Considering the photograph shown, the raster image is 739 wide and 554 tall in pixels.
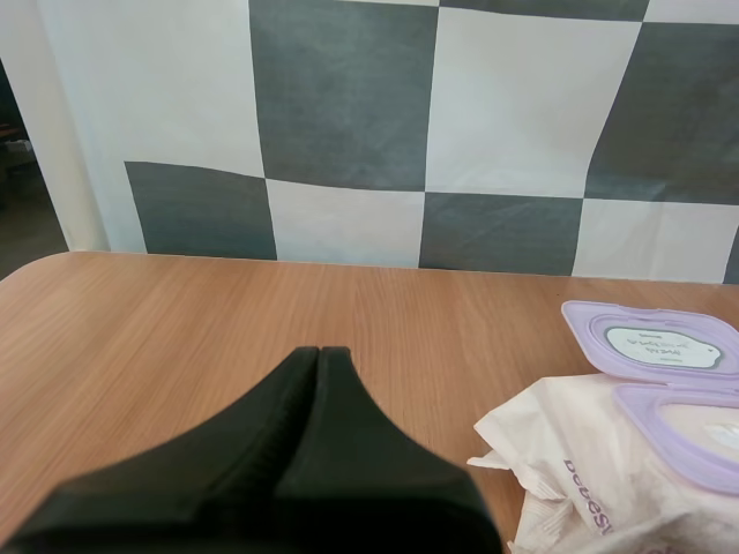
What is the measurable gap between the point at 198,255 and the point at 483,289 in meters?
0.308

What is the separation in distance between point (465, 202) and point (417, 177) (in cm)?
5.3

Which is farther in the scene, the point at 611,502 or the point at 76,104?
the point at 76,104

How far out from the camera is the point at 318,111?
0.399 metres

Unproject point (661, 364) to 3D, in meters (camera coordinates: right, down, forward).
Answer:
(0.154, 0.048, 0.242)

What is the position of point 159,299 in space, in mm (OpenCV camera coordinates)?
(-205, 22, 421)

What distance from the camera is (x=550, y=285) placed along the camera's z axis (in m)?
0.450

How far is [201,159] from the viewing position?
0.431m

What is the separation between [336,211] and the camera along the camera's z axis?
44.2cm

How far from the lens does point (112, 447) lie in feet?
0.904

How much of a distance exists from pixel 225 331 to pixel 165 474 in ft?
1.105

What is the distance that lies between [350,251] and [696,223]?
339 millimetres

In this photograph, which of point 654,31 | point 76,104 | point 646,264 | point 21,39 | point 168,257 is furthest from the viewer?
point 168,257

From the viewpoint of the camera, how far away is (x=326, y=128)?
40.6cm

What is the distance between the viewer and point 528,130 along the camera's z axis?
0.397 meters

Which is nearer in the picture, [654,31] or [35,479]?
[35,479]

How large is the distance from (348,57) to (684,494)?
1.211 feet

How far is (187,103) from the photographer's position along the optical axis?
15.92 inches

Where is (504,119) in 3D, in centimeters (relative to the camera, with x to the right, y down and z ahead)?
(11.1, -13.8, 39.4)

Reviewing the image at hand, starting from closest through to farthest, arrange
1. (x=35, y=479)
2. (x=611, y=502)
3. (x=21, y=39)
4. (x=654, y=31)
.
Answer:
(x=611, y=502)
(x=35, y=479)
(x=654, y=31)
(x=21, y=39)

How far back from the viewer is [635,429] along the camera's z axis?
193 millimetres

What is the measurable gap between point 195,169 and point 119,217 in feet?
0.382

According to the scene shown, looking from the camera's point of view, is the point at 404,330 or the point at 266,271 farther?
the point at 266,271
